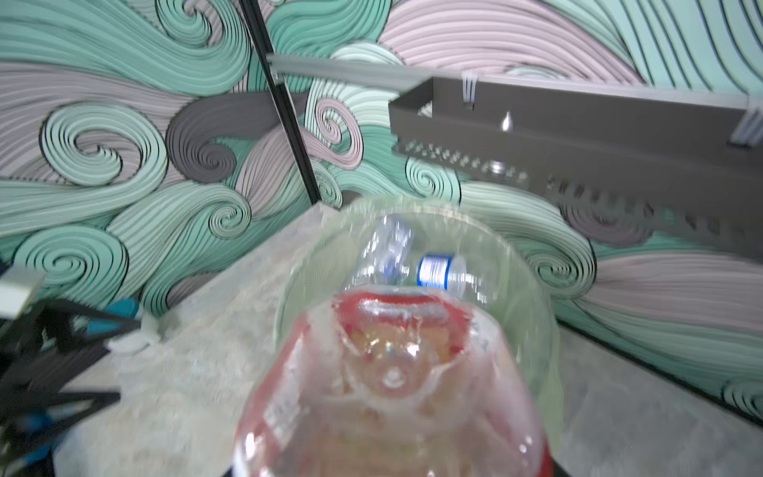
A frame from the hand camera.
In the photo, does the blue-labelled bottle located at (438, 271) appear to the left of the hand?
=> Nope
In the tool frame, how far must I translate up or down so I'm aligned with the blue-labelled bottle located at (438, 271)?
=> Down 3.8 inches
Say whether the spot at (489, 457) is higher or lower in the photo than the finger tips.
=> Lower
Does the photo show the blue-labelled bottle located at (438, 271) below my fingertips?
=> Nope
